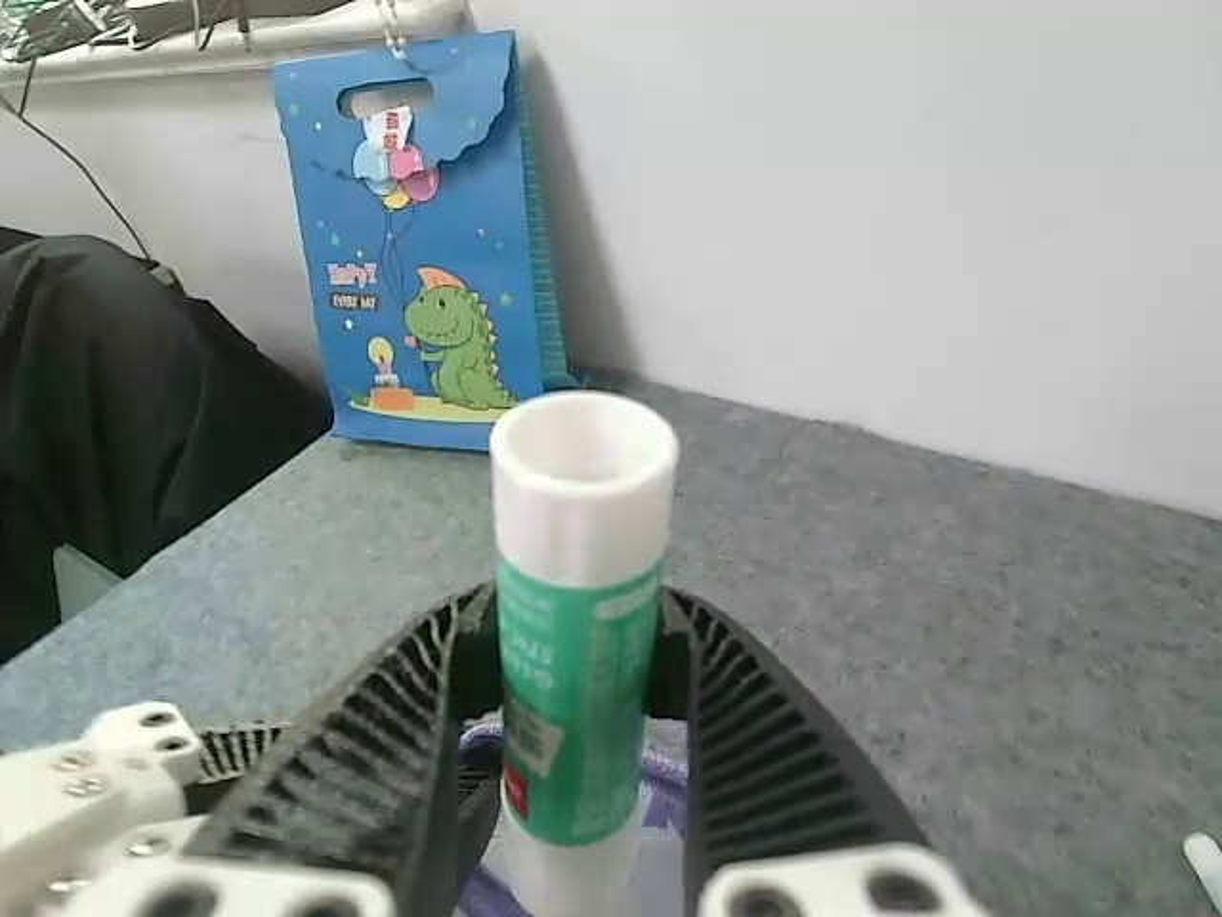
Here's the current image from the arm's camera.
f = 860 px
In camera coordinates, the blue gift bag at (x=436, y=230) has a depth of 0.57 meters.
